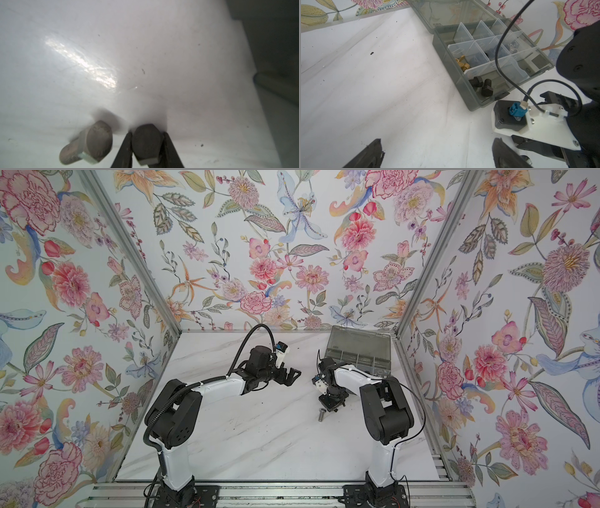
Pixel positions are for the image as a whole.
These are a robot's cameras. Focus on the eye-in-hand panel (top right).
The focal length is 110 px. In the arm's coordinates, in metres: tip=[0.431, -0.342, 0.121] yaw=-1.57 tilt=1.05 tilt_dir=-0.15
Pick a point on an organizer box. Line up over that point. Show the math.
Organizer box: at (462, 84)
Spot straight below the gripper: (421, 151)
Gap right in the image ~ 0.069 m
Gap up in the image ~ 0.108 m
Image right, in the arm's axes = (cos(yaw), sin(yaw)) = (cos(-1.57), sin(-1.57)) = (0.001, -1.000)
Image up, in the arm's axes = (-sin(yaw), cos(yaw)) = (1.000, 0.001)
Move = gap right * image right + gap up * image up = 0.069 * (0.001, -1.000) + 0.108 * (1.000, 0.001) = (0.108, -0.069) m
New position = tip + move = (0.431, -0.342) + (0.108, -0.069) = (0.539, -0.411) m
Distance to move = sqrt(0.108**2 + (-0.069)**2) = 0.128 m
Lined up before the move (within 0.02 m)? 0.128 >= 0.02, so no
